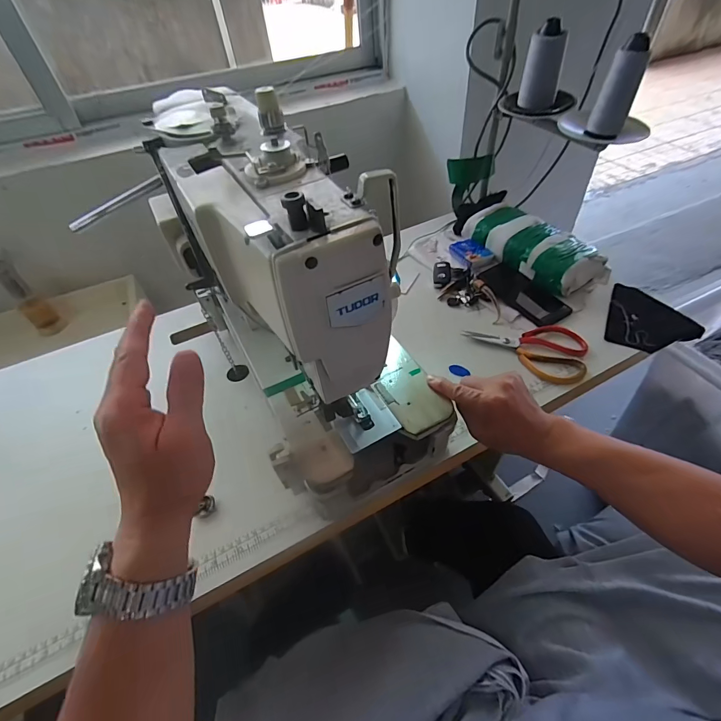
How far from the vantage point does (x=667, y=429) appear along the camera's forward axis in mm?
967

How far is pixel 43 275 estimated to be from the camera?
36.44 inches

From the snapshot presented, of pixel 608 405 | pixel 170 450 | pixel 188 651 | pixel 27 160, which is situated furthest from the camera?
pixel 608 405

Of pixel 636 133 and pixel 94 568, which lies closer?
pixel 94 568

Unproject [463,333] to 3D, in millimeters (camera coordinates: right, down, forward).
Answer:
(177, -46, 647)

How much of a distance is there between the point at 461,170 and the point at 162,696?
92.7 centimetres

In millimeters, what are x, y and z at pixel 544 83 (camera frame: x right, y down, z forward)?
(292, -439, 607)

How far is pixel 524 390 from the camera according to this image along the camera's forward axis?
1.391ft

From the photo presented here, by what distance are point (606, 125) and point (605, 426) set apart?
3.870 ft

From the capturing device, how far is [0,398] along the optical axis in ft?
2.314

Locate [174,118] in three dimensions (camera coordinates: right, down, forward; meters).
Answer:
(-0.209, -0.273, 0.438)

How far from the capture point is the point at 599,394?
136.4 centimetres

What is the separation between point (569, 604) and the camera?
502 millimetres

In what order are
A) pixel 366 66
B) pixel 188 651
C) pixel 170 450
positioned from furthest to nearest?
pixel 366 66 → pixel 188 651 → pixel 170 450

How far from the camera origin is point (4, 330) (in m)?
0.904

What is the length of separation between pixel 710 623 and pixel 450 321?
54.5cm

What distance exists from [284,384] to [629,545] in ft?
1.867

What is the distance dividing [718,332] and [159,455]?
1.281 meters

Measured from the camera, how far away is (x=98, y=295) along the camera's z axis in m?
1.014

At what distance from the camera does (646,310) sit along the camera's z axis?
2.237ft

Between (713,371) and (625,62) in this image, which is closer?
(625,62)

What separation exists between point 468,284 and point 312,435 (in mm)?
460

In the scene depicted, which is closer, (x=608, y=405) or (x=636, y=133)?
(x=636, y=133)
